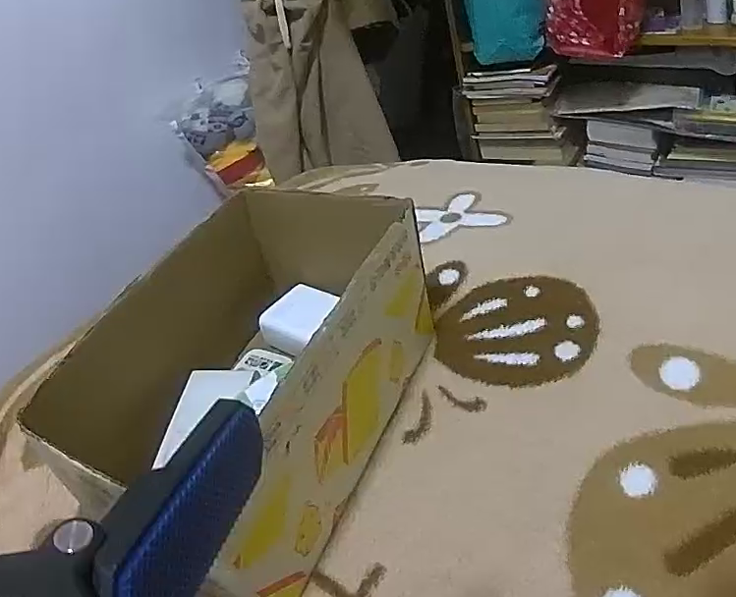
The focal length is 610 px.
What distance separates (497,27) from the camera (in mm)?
1066

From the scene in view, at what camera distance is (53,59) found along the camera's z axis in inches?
43.90

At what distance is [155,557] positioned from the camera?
78mm

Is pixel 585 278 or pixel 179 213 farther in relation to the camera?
pixel 179 213

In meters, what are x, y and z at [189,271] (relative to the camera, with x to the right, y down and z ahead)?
(-0.121, -0.016, 0.395)

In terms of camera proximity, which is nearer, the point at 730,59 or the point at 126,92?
the point at 730,59

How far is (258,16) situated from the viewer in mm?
1167

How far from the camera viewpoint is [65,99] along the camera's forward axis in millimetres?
1160

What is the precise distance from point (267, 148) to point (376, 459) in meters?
1.08

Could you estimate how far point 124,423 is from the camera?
1.161 feet

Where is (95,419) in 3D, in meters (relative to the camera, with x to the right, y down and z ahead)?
(-0.166, 0.074, 0.334)

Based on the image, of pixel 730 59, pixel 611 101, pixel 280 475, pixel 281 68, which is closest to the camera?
pixel 280 475

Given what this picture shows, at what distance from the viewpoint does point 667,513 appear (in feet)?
0.86

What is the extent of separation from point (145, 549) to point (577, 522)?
253 millimetres

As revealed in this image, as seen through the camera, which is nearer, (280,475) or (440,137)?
(280,475)

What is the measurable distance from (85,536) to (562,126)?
4.081 ft

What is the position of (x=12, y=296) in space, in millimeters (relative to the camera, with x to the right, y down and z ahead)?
(-789, 18, 1165)

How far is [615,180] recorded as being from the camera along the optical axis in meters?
0.55

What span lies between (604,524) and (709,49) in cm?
103.5

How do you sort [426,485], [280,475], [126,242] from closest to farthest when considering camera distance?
[280,475]
[426,485]
[126,242]

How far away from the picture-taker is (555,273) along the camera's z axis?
44.0 cm

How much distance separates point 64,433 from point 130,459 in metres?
0.06

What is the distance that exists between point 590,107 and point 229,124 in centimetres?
78.7
